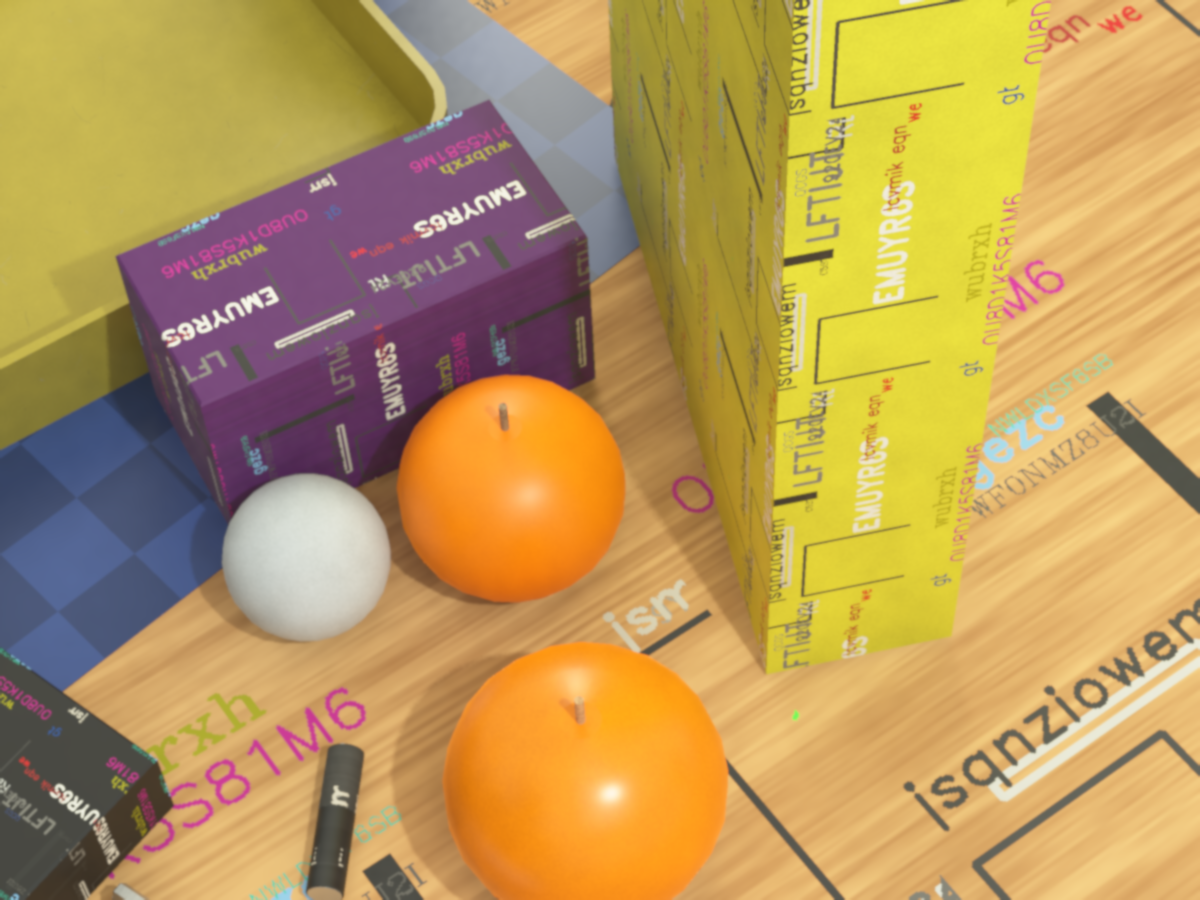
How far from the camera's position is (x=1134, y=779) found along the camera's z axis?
705 millimetres

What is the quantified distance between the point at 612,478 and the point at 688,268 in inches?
2.52

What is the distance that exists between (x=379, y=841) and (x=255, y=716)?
0.06 meters

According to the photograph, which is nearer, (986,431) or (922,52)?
(922,52)

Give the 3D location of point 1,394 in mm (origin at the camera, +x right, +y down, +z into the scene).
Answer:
(-180, -17, 765)

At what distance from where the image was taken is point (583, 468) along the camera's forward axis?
708 millimetres

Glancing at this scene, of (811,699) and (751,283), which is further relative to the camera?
(811,699)

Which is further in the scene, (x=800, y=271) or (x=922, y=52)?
(x=800, y=271)

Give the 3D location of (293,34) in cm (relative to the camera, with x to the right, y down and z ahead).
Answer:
(-10.6, -14.4, 87.7)

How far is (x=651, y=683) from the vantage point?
0.66 m

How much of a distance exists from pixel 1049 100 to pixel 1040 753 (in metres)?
0.25

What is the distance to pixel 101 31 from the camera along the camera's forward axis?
2.888 feet

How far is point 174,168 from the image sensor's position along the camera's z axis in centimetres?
84.3

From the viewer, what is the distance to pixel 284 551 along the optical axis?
0.70 metres

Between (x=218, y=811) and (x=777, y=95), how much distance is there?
0.28 metres

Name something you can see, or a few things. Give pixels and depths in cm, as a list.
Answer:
- box [360, 305]: 72.1 cm

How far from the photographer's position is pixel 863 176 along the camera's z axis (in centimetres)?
55.7

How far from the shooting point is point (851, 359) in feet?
2.00
